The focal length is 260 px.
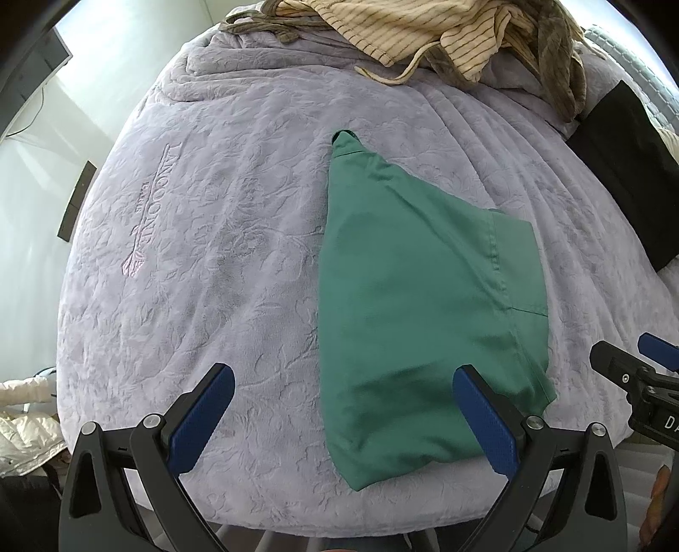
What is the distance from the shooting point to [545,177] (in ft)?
0.968

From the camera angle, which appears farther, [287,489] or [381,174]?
[381,174]

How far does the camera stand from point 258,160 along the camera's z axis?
0.309 metres

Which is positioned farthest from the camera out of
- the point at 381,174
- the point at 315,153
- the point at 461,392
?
the point at 315,153

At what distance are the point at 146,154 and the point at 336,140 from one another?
1.193 feet

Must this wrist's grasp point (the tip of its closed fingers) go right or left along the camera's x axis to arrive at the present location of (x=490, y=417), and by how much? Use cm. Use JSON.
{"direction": "right", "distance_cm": 5.2}

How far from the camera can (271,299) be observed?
0.816 feet

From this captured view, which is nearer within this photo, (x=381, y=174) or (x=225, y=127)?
(x=381, y=174)

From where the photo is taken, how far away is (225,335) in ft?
0.785

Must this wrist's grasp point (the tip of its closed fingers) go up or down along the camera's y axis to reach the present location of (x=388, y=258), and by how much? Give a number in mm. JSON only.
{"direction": "up", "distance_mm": 56}

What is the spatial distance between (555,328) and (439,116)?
0.356m

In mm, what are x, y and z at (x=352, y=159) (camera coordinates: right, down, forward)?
(14, -132, 253)

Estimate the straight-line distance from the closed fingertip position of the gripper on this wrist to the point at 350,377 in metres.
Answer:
0.056

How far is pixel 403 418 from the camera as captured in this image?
0.172m

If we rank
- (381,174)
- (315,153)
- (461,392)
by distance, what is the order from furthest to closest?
(315,153)
(381,174)
(461,392)

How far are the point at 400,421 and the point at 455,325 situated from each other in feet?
0.292

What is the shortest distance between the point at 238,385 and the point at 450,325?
19.8 centimetres

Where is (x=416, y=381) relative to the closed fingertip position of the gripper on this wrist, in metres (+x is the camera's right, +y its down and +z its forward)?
(0.058, 0.036, 0.047)

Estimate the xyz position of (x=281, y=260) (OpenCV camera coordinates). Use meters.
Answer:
(-0.059, -0.025, 0.261)

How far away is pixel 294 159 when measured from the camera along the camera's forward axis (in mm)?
306

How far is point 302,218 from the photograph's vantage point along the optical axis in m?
0.275

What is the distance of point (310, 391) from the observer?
22.1cm

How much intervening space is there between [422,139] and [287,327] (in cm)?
30.4

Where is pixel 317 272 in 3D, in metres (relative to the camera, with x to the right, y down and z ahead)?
(-0.021, -0.012, 0.257)

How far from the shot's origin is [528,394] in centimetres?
17.6

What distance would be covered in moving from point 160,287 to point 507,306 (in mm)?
373

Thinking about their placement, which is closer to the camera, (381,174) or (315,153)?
(381,174)
